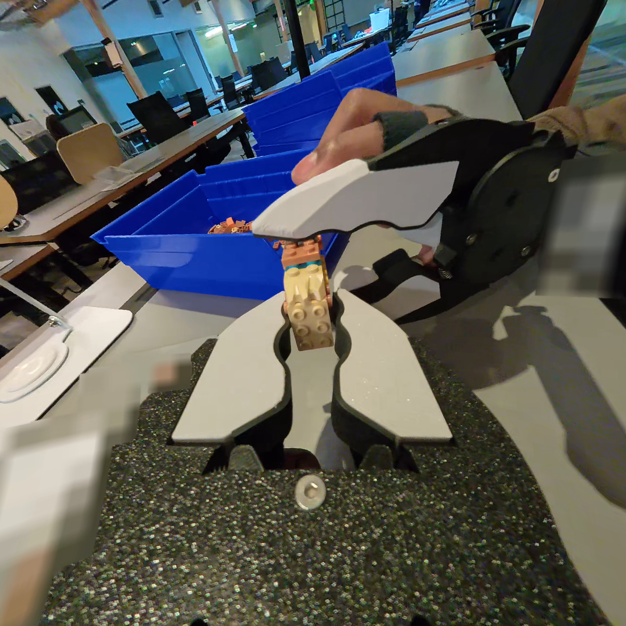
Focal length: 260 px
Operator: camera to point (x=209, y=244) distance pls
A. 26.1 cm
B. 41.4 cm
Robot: A
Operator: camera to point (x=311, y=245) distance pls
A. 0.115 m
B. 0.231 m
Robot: A
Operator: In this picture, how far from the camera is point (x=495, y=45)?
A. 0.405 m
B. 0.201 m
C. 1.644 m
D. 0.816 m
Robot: C
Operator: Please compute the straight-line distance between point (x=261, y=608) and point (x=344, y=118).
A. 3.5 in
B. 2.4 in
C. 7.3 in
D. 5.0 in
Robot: C
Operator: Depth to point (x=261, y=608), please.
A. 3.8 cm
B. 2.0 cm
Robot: A
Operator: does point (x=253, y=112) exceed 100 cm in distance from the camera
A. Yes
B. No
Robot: B
